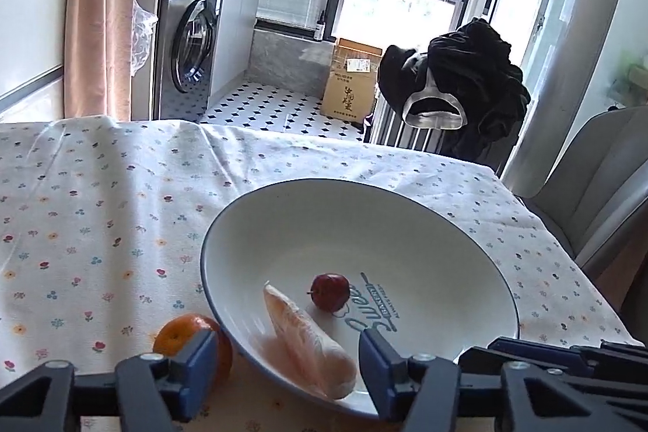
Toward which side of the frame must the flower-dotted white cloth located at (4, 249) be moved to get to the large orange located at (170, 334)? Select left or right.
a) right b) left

a

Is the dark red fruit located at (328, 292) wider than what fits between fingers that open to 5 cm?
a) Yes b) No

b

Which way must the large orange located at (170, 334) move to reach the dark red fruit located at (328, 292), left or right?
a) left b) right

b

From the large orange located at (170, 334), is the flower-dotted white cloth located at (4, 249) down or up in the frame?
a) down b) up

b

